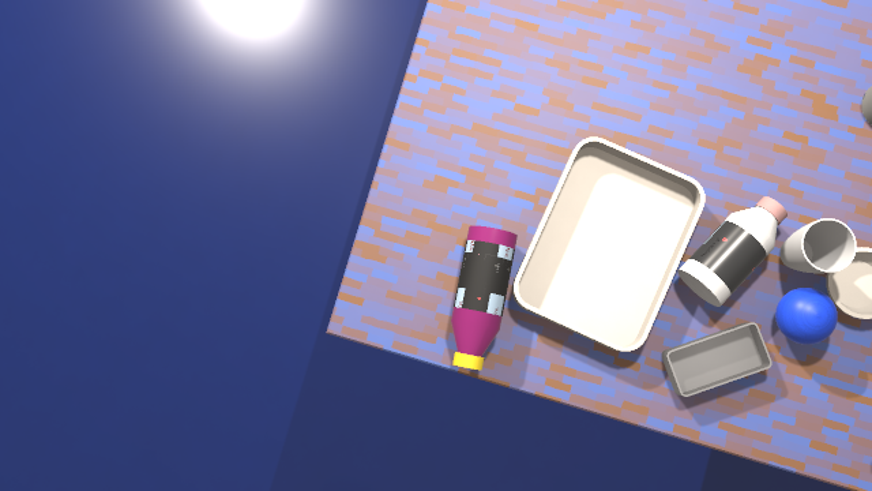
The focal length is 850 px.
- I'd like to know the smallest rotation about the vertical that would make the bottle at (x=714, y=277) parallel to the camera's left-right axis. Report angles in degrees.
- 46°
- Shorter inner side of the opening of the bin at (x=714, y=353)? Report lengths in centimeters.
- 4 cm
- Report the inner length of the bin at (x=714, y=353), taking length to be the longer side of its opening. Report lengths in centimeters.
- 9 cm
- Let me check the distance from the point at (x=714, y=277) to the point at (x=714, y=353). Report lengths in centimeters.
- 9 cm
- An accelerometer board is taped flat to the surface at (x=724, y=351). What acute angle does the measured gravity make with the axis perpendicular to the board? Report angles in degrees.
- 0°
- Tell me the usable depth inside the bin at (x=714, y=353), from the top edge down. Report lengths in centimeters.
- 2 cm
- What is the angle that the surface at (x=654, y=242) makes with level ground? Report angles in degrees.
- 0°
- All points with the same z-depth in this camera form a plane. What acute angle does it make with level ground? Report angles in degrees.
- 6°
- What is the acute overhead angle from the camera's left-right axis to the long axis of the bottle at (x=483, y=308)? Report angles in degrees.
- 79°
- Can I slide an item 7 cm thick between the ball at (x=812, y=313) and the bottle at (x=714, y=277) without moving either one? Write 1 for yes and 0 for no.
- 0
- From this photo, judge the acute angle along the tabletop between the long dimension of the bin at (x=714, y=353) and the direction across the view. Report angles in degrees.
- 19°
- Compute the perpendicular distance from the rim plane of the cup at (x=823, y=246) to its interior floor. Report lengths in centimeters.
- 8 cm
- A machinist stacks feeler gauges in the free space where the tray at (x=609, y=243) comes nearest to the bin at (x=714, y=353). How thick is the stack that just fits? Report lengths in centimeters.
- 3 cm
